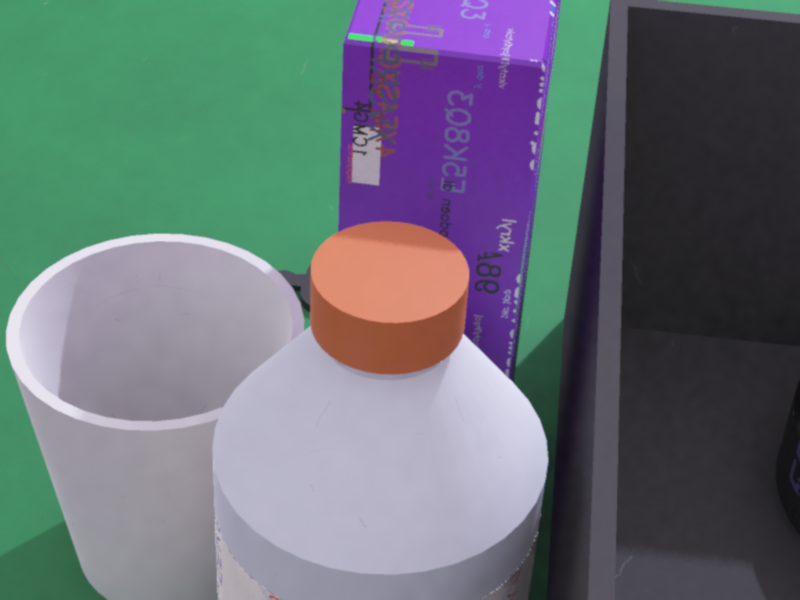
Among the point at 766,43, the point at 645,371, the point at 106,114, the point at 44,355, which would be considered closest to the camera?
the point at 44,355

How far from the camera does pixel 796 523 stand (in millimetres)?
465

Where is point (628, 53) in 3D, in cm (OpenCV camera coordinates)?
(6.5, -7.0, 46.9)

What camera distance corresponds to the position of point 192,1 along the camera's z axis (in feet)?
2.235

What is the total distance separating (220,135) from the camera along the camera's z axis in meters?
0.610

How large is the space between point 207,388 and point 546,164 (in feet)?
0.646

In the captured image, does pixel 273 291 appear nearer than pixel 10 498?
Yes

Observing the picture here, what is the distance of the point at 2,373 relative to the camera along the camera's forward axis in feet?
1.671

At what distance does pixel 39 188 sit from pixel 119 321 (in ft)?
0.505

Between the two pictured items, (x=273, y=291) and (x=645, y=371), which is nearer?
(x=273, y=291)

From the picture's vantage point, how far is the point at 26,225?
565mm

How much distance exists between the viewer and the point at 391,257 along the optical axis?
0.316 meters

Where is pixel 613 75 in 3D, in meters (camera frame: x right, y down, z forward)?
(0.056, -0.058, 0.432)

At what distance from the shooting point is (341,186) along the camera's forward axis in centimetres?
35.1

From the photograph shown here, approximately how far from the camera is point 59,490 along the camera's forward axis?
420 mm

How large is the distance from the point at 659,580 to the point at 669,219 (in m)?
0.113

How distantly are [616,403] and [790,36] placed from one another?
16.6 cm
